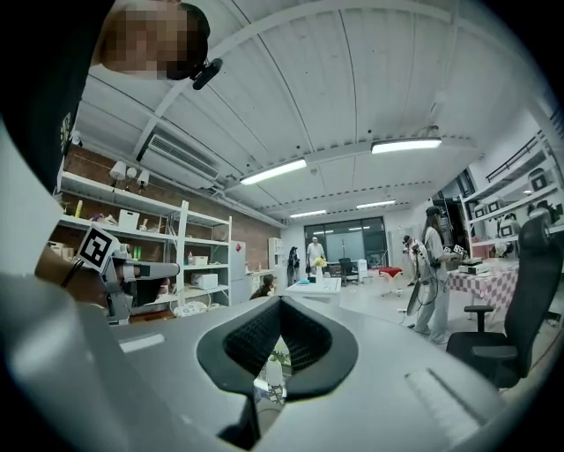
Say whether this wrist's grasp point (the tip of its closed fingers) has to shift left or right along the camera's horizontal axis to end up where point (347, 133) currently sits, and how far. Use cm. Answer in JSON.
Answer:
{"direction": "right", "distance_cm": 99.5}

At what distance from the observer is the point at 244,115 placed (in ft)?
4.49

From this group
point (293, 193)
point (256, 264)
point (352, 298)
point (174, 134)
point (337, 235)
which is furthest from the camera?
point (337, 235)

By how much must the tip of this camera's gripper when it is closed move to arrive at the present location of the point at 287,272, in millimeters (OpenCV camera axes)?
(199, 1550, 4710)

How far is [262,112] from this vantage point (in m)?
1.36

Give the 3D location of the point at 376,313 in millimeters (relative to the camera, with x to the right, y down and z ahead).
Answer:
(1694, 1521, 1864)

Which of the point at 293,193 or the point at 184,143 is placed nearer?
the point at 184,143

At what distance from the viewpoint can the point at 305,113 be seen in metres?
1.38

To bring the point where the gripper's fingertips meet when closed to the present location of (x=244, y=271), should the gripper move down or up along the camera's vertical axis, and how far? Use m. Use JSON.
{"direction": "down", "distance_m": 0.906}

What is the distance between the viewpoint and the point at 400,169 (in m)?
2.29

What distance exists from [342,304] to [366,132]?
10.958 feet

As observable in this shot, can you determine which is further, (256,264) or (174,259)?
(256,264)

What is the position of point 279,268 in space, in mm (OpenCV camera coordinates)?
(-100, 1431, 4700)

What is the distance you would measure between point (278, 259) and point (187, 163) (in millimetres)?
4555

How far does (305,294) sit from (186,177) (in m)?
2.67

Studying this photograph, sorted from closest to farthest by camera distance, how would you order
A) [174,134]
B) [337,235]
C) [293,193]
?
[174,134], [293,193], [337,235]

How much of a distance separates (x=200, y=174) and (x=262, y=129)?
1.35 metres

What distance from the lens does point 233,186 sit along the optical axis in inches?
107.25

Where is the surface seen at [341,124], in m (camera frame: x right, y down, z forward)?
(0.830, -1.481, 1.502)

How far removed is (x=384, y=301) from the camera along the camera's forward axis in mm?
2279

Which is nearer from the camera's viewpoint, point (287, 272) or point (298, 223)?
point (287, 272)

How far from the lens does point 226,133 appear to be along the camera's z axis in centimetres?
161.6

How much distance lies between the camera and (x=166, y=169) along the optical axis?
171.2 cm

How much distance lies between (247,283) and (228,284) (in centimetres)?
65.3

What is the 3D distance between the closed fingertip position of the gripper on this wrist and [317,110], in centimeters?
203.3

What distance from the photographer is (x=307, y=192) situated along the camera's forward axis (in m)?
3.58

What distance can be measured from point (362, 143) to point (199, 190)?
10.491 feet
